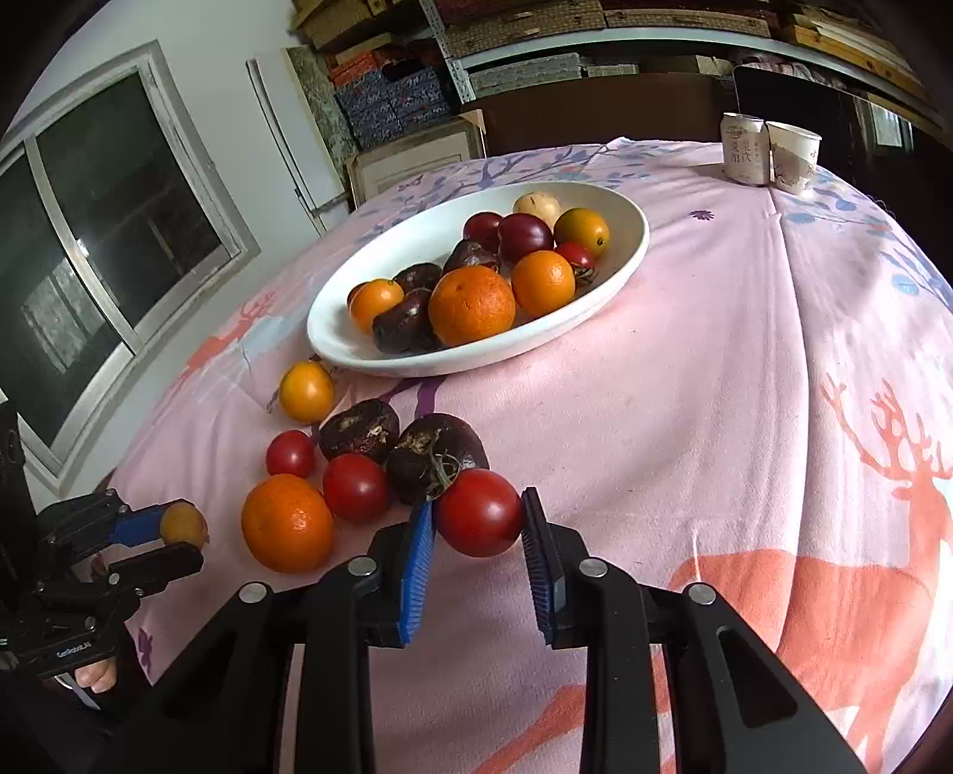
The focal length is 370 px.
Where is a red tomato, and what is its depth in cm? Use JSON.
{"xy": [481, 509], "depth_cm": 10.8}
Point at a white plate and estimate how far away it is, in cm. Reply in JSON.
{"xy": [428, 234], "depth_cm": 33.2}
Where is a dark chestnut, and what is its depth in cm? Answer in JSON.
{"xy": [368, 428], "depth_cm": 17.0}
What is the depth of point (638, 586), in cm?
7.0
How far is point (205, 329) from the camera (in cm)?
100.4
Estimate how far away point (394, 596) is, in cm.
7.0
